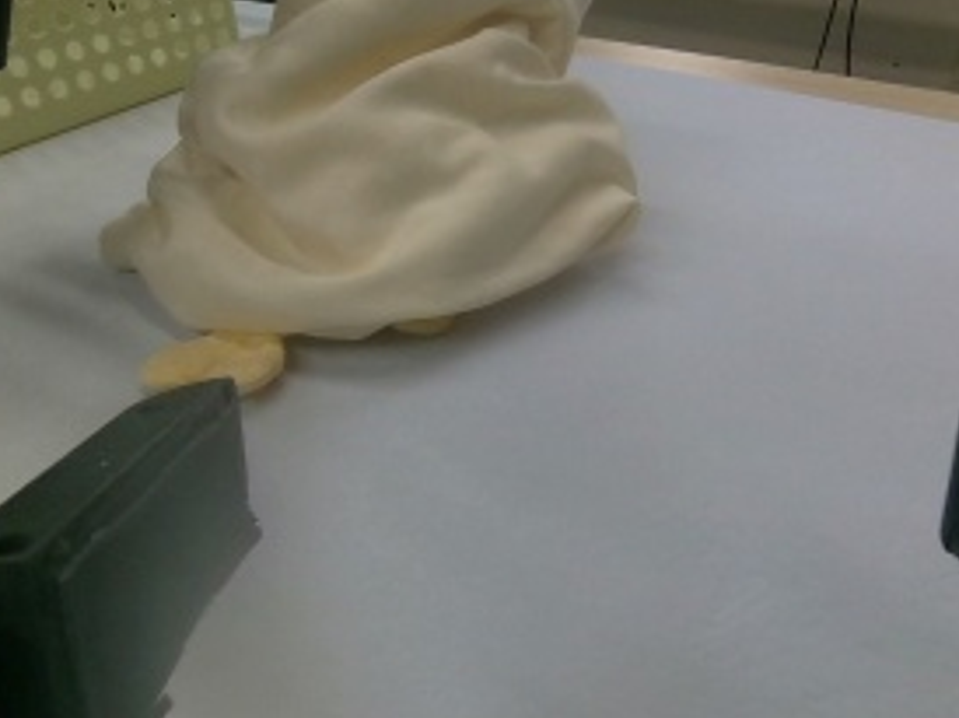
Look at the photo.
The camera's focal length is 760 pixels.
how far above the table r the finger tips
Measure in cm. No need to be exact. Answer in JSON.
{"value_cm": 7}
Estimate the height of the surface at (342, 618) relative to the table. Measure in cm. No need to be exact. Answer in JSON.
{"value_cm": 0}
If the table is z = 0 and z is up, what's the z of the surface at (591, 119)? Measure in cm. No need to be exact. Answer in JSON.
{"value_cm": 5}
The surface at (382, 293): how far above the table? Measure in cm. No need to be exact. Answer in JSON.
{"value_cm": 2}
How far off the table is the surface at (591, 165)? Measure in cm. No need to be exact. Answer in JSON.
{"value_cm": 4}
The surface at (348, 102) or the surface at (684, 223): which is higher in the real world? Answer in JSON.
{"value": "surface at (348, 102)"}
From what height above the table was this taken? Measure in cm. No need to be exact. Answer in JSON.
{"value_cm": 15}
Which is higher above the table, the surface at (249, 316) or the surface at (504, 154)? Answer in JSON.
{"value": "surface at (504, 154)"}
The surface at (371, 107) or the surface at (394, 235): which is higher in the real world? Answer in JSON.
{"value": "surface at (371, 107)"}
